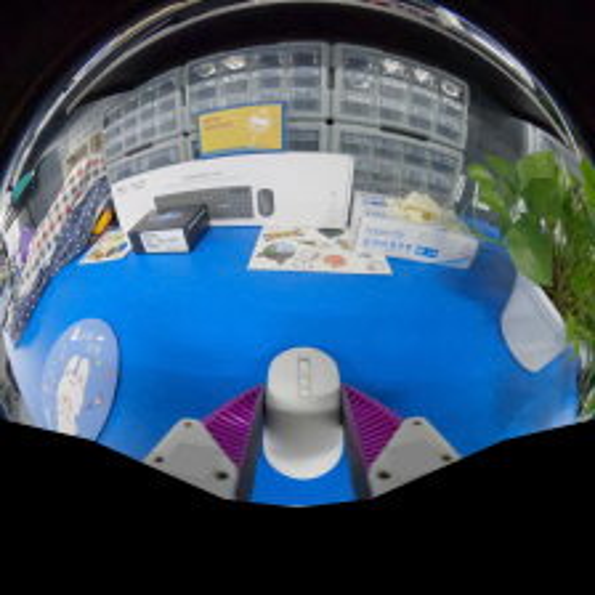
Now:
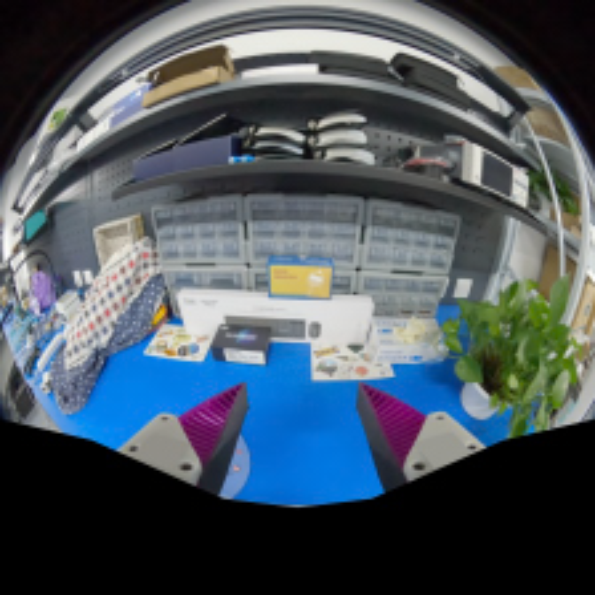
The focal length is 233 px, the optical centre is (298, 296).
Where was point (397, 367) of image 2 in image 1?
[396, 263]
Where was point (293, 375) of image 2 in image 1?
[222, 263]
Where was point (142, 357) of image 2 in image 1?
[76, 267]
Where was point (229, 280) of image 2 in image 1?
[166, 157]
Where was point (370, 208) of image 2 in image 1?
[338, 50]
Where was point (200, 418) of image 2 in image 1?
on the gripper
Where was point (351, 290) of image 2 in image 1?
[321, 150]
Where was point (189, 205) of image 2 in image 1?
[133, 93]
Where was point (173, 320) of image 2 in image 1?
[117, 226]
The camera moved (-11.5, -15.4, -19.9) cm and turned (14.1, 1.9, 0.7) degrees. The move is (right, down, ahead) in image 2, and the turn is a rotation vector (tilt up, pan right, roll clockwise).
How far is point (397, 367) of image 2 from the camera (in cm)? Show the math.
Match in image 1: (396, 263)
Lens distortion: too large to triangulate
Depth by eye: about 54.7 cm
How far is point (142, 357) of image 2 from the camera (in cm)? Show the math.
Match in image 1: (76, 267)
Lens distortion: too large to triangulate
Depth by eye: about 54.9 cm
